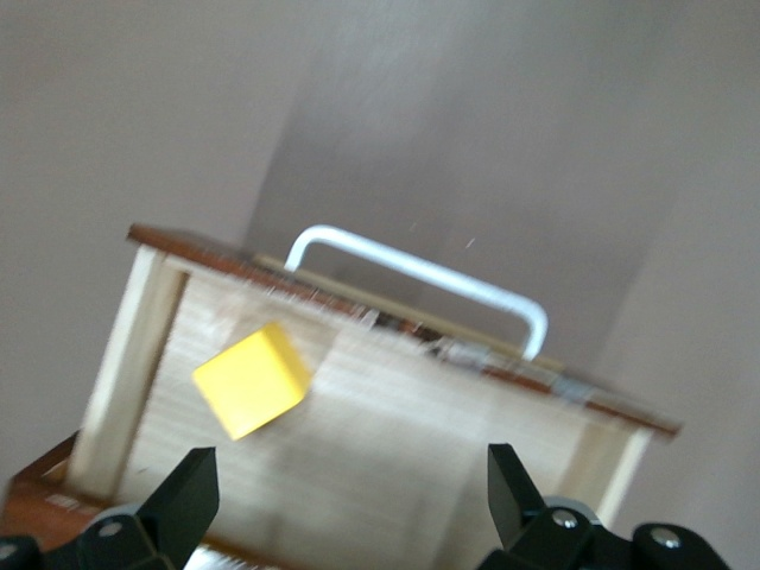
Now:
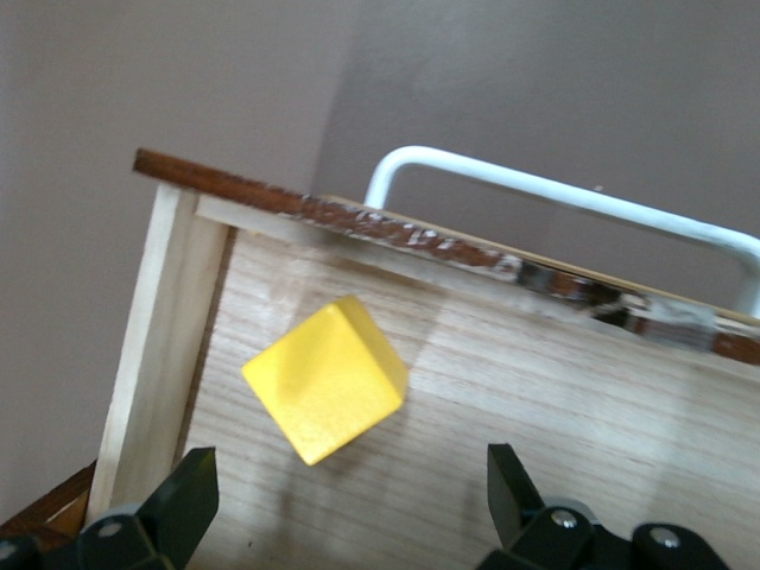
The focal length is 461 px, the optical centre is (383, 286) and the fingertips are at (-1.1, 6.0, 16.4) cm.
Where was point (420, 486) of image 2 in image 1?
[318, 456]
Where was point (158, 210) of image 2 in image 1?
[139, 261]
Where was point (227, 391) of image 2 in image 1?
[178, 384]
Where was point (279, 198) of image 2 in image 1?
[228, 265]
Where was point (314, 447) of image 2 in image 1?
[239, 428]
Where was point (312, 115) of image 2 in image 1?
[255, 166]
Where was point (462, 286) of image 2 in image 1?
[347, 324]
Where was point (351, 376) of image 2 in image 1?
[269, 380]
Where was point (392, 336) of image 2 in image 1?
[302, 352]
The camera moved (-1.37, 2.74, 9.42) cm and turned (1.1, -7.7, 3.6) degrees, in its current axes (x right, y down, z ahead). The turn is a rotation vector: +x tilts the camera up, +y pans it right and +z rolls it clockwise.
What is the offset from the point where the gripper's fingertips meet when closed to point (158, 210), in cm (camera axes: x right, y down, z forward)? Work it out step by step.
Same point in image 1: (139, 261)
Lens distortion: small
Without the rotation = (139, 261) rotated by (-1.1, 7.7, -3.6) degrees = (213, 284)
Shift in y = 284 - 210 = 74 px
Pixels from centre = 284 - 286 = -2 px
Depth = (focal length × move down - pixels from centre × move ahead) / shift = (461 × 2.74 - (-2) × 9.42) / 74 = (1263.14 - (-18.84)) / 74 = 1281.98 / 74 = 17.3 cm
Right of the camera = (x - centre x) × depth / focal length = (158 - 383) × 17.3 / 461 = -8.4 cm
Down from the camera = (y - centre y) × depth / focal length = (210 - 286) × 17.3 / 461 = -2.9 cm
From the fingertips = (right, down, depth) - fingertips = (-8.4, -2.9, 17.3) - (-1.1, 6.0, 16.4) = (-7.3, -8.9, 0.9) cm
Between the fingers? no
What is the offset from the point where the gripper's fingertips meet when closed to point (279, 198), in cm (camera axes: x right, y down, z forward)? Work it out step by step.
Same point in image 1: (228, 265)
Lens distortion: small
Without the rotation = (228, 265) rotated by (-1.1, 7.7, -3.6) degrees = (294, 282)
Shift in y = 282 - 198 = 84 px
Pixels from centre = 282 - 286 = -4 px
Depth = (focal length × move down - pixels from centre × move ahead) / shift = (461 × 2.74 - (-4) × 9.42) / 84 = (1263.14 - (-37.68)) / 84 = 1300.82 / 84 = 15.5 cm
Right of the camera = (x - centre x) × depth / focal length = (279 - 383) × 15.5 / 461 = -3.5 cm
Down from the camera = (y - centre y) × depth / focal length = (198 - 286) × 15.5 / 461 = -3.0 cm
From the fingertips = (right, down, depth) - fingertips = (-3.5, -3.0, 15.5) - (-1.1, 6.0, 16.4) = (-2.4, -9.0, -0.9) cm
Between the fingers? no
